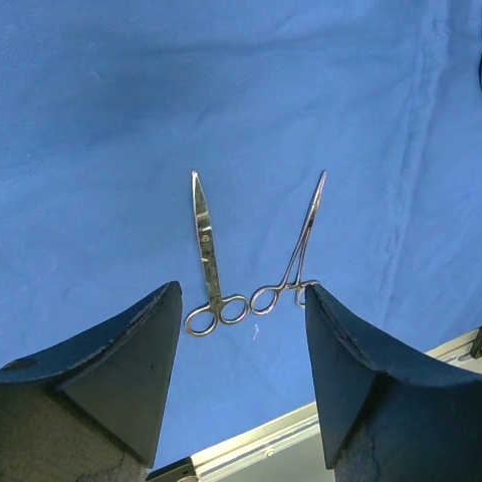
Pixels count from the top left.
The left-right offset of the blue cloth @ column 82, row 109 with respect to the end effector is 8 cm to the left.
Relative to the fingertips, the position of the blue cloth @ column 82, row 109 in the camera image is higher.
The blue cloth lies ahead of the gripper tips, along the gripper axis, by 9 cm.
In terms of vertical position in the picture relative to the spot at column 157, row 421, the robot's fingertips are further up.
